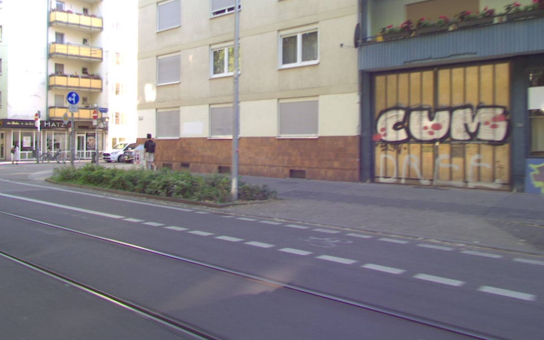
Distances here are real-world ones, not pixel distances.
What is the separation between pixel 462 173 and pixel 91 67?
35951 mm

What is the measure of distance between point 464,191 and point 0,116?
36.2 m

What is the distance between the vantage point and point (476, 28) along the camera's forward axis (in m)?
12.8

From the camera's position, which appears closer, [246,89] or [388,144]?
[388,144]

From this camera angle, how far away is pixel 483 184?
534 inches

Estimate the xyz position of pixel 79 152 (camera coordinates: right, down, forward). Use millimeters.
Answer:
(-17574, -1504, 38991)

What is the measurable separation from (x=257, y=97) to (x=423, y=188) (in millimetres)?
7641

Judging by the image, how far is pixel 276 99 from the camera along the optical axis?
17.8 metres

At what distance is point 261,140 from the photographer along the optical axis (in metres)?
18.3

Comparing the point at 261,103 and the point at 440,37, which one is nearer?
the point at 440,37

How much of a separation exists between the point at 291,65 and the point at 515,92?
25.8 ft

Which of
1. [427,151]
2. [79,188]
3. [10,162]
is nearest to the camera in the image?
[427,151]

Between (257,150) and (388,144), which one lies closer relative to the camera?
(388,144)

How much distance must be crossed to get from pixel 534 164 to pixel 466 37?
3918 millimetres

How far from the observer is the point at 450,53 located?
43.5 ft

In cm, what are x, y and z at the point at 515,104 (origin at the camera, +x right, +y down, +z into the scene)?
(690, -185, 1290)

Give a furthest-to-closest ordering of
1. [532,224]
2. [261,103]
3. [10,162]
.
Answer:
[10,162], [261,103], [532,224]

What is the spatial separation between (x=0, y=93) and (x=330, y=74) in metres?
31.5

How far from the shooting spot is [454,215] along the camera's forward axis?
9.76m

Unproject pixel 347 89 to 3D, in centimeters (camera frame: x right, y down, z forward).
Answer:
(268, -285, 1590)

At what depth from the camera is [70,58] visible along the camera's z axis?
37.0 metres

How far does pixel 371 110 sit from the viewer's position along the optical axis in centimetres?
1549

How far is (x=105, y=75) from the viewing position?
38555mm
